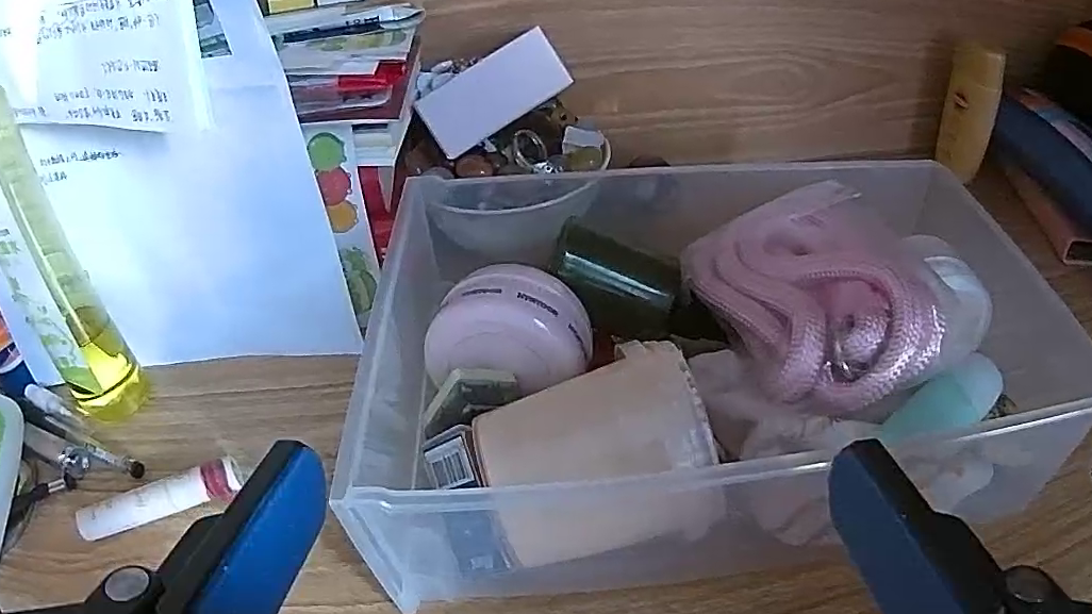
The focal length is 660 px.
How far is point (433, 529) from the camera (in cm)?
16.4
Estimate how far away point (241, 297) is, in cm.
27.5
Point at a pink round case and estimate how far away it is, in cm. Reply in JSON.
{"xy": [510, 318], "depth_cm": 22.1}
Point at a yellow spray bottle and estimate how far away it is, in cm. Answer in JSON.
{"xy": [35, 238], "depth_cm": 20.8}
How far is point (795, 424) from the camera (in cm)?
19.8
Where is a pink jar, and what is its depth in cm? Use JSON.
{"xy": [593, 445], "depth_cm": 18.3}
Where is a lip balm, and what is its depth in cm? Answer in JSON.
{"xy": [152, 499], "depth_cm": 21.5}
